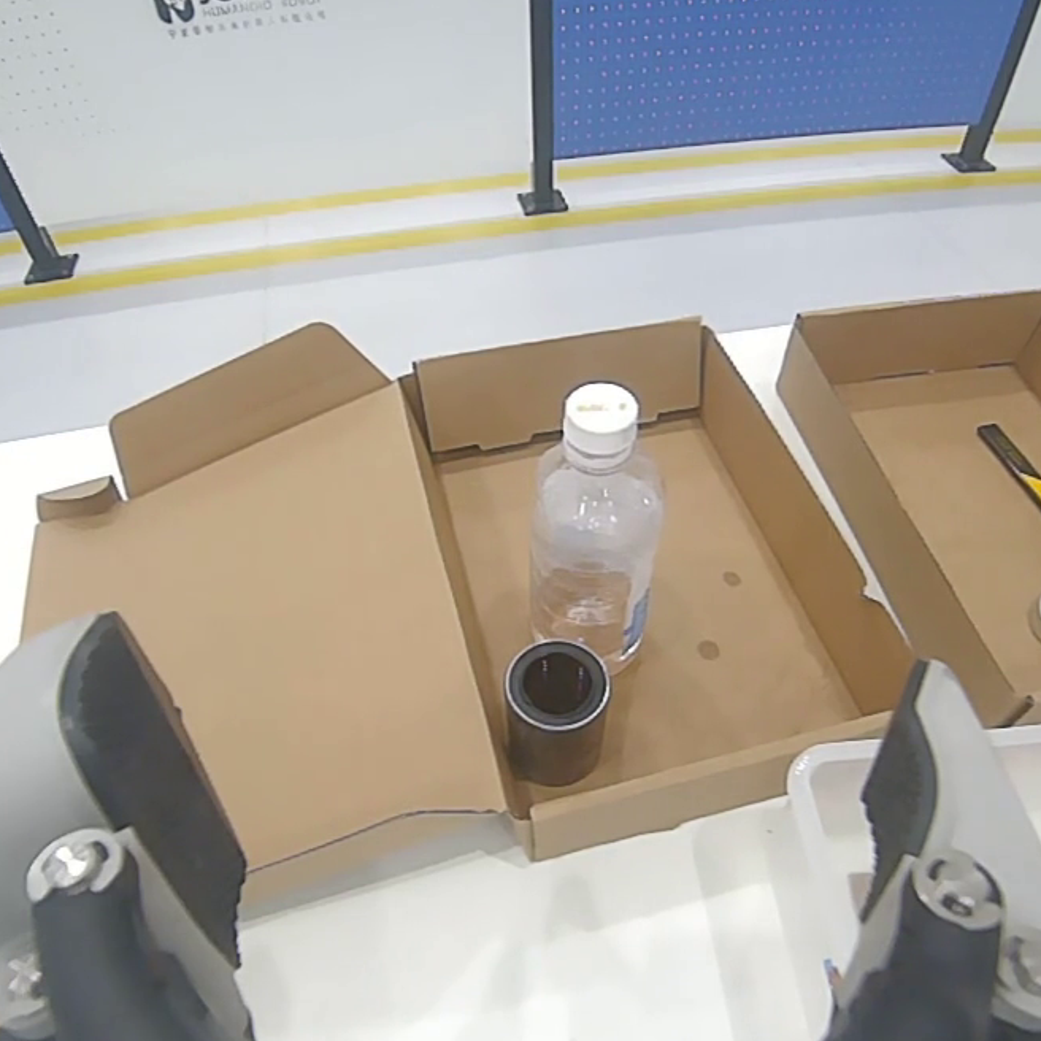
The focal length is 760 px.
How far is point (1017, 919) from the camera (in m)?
0.083
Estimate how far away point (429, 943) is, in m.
0.370
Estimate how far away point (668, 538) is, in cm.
50.4
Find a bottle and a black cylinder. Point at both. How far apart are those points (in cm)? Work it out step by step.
Bottle: at (600, 502), depth ≈ 33.2 cm
Black cylinder: at (559, 687), depth ≈ 38.3 cm
Difference in the image plane ≈ 8.6 cm
Depth difference = 38.3 - 33.2 = 5.1 cm
Straight-line distance = √(difference in the image plane² + depth difference²) = √(8.6² + 5.1²) = 10.0 cm
